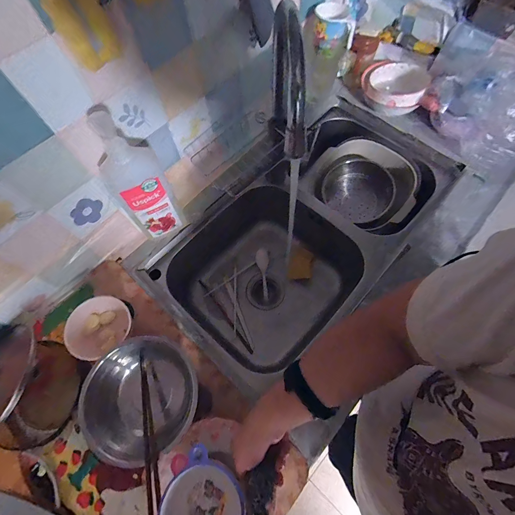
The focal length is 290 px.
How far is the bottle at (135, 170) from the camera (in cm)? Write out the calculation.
Edge pixels: (100, 104), (159, 236)
True size across the view: about 26.5 cm
Size in the image = sqrt((159 - 100)^2 + (236 - 104)^2) = 145 px
Distance = focal length * true size / size in the image = 290 * 26.5 / 145 = 53.0 cm
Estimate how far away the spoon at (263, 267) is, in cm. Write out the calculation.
Edge pixels: (264, 248), (264, 301)
True size across the view: about 15.4 cm
Size in the image = 301 - 248 = 53 px
Distance = focal length * true size / size in the image = 290 * 15.4 / 53 = 84.3 cm
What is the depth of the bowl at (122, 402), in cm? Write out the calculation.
Edge pixels: (137, 336), (137, 468)
True size across the view: about 22.4 cm
Size in the image = 468 - 336 = 132 px
Distance = focal length * true size / size in the image = 290 * 22.4 / 132 = 49.2 cm
